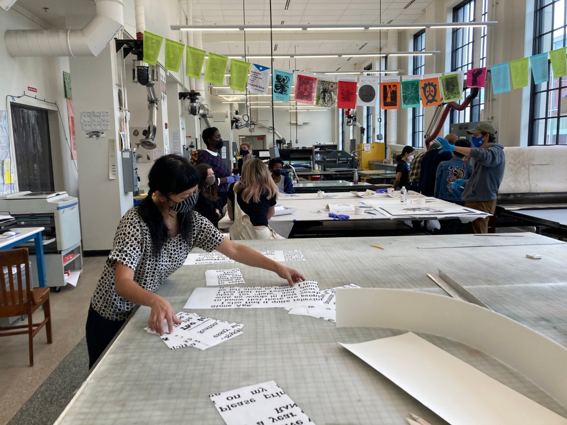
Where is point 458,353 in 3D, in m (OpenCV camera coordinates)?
(0.45, 0.37, 1.10)

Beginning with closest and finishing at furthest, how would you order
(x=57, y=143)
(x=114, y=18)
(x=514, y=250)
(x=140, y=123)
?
(x=514, y=250) → (x=114, y=18) → (x=57, y=143) → (x=140, y=123)

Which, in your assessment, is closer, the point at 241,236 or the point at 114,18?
the point at 241,236

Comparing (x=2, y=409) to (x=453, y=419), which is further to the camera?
(x=2, y=409)

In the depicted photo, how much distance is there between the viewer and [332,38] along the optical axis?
1126 centimetres

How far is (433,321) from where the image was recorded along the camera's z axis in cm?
120

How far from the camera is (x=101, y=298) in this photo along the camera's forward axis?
1599mm

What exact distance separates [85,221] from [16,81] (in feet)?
5.78

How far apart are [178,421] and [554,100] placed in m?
7.86

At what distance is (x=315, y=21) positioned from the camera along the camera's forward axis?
406 inches

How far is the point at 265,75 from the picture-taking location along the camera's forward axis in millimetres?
5766

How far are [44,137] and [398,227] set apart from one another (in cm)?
448

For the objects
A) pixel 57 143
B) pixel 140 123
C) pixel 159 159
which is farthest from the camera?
pixel 140 123

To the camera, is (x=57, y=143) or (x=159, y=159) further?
(x=57, y=143)

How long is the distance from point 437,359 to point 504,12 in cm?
821

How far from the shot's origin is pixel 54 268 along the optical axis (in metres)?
4.02

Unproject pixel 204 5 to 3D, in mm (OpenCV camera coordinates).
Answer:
(-1711, -4473, 9125)

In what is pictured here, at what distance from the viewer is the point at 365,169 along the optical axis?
39.2 ft

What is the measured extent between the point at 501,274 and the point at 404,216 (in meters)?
1.93

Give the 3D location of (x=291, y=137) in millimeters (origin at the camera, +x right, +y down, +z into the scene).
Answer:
(424, -3977, 22547)

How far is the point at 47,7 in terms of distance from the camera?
4.79m

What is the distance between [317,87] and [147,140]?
2.64 meters

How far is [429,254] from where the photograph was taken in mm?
2074
